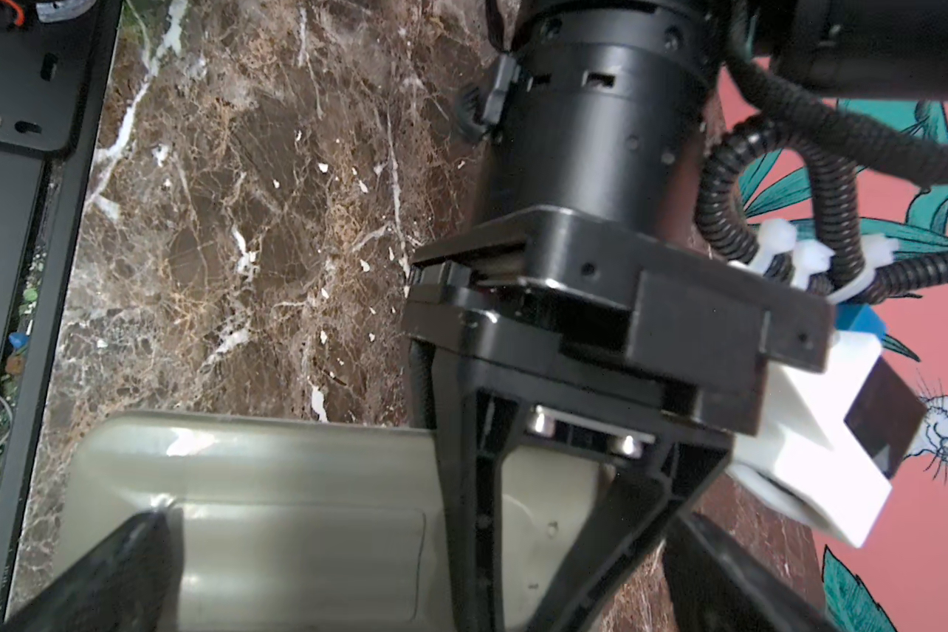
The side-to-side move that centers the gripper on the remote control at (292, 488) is 25 millimeters to the left.
